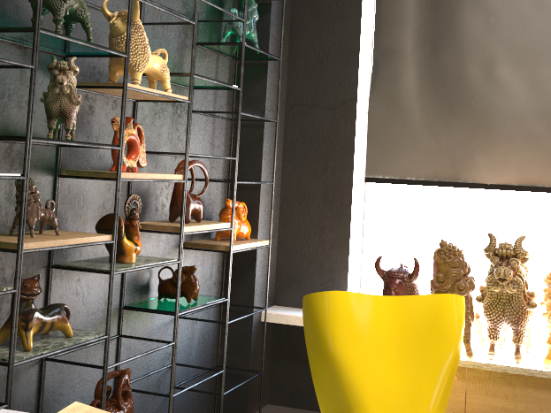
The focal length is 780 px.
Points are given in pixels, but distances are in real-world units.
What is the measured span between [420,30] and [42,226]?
2.45 m

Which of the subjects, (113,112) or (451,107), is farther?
(451,107)

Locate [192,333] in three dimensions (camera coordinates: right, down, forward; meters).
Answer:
(-0.42, 0.64, 4.09)

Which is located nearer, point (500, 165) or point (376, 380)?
point (376, 380)

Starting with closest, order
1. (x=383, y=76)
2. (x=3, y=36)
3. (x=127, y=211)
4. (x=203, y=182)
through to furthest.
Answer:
(x=3, y=36), (x=127, y=211), (x=203, y=182), (x=383, y=76)

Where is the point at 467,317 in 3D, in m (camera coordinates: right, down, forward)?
(0.88, 0.50, 3.60)

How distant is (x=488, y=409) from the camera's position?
358 cm

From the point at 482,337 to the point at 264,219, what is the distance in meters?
1.32

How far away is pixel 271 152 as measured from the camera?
441 centimetres

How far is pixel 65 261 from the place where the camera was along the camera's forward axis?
10.1 feet

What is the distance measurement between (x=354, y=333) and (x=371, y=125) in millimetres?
1680

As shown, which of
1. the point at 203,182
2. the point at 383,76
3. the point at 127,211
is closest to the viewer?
the point at 127,211

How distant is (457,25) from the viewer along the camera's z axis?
4157 millimetres

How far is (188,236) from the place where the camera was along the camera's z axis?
3.97 metres

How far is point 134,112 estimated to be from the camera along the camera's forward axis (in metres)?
3.40

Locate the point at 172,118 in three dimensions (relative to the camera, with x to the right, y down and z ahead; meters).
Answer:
(-0.49, -0.42, 3.73)

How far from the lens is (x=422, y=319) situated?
306 centimetres

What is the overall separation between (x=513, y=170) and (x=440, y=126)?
457 mm

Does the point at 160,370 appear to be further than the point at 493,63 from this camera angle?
No

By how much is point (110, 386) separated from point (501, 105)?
2.39 metres

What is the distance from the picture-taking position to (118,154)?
2.85 m

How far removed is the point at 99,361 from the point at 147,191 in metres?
0.75

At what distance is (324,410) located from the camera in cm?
305
